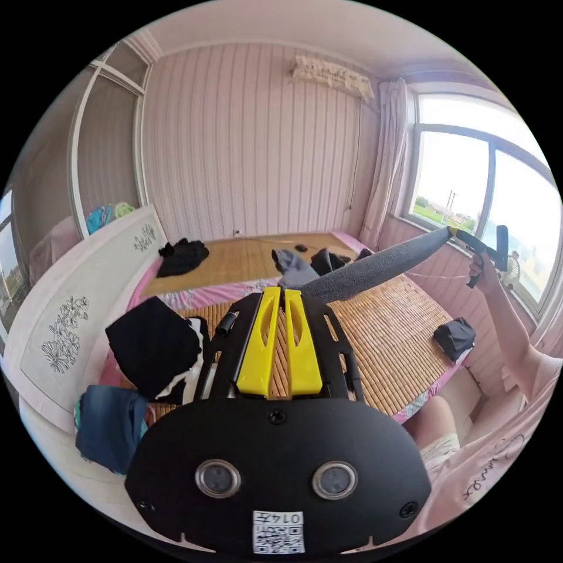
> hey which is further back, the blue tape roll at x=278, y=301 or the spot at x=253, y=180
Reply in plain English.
This photo doesn't show any blue tape roll.
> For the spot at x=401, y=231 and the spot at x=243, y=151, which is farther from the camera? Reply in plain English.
It would be the spot at x=401, y=231.
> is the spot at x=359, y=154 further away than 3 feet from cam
Yes.
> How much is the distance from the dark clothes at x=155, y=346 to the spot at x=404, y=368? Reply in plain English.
My estimate is 3.7 feet.
